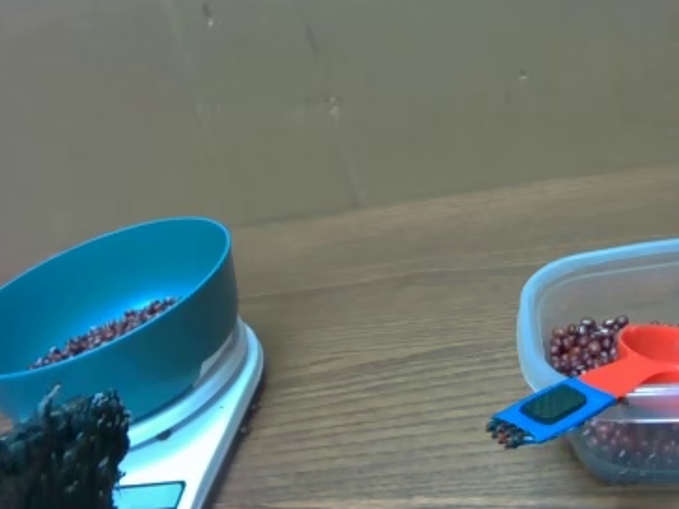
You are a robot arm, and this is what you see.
Input: How far does the hand need to go straight ahead to be even with the bowl at [161, 258]? I need it in cm. Number only.
Output: 31.6
Input: How far must you still advance to be level with the scoop at [672, 355]? I need it in cm. Number only.
Output: 15.7
Input: Which way is the white scale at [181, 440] from the gripper, left or right?
Output: left
Input: Measure the sideways offset of the scoop at [672, 355] from the jaws. I need it in cm. Number only. Positive means right.
Output: 11.5
